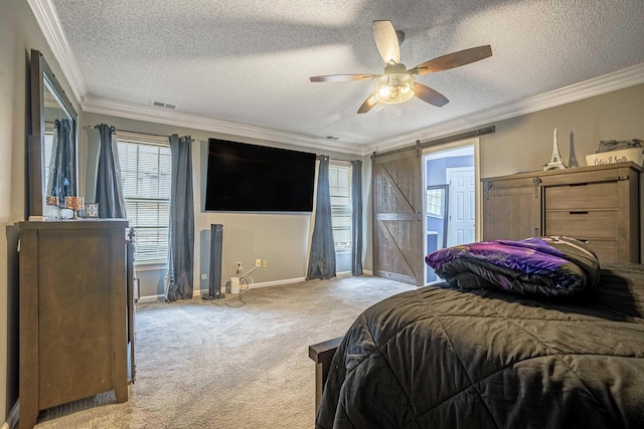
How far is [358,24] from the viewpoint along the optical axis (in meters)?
2.20

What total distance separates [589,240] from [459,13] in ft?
7.35

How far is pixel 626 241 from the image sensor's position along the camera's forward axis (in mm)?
2547

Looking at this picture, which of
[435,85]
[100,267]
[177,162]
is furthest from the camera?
[177,162]

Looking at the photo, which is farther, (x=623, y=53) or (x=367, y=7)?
(x=623, y=53)

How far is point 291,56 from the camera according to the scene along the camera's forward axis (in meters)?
2.65

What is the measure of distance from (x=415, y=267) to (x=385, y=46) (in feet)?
12.1

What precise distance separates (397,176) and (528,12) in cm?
331

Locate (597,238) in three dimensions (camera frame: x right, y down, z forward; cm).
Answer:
(239, 21, 270)

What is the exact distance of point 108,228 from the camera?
1.82 m

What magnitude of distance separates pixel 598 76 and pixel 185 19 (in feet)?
12.1

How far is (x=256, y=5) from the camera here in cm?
204

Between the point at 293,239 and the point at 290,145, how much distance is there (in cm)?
157

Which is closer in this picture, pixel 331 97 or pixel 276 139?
pixel 331 97

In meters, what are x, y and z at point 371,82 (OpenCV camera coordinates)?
(0.50, -1.33, 3.14)

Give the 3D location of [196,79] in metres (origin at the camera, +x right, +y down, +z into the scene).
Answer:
(-1.25, -1.34, 3.10)

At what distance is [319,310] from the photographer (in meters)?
3.61

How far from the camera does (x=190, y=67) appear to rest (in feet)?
9.37

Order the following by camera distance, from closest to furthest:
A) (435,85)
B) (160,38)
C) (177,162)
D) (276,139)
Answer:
(160,38) → (435,85) → (177,162) → (276,139)

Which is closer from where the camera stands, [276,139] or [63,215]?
[63,215]

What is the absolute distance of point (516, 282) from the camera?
104 cm

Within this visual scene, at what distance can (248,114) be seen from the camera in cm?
412

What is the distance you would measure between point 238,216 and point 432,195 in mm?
3814
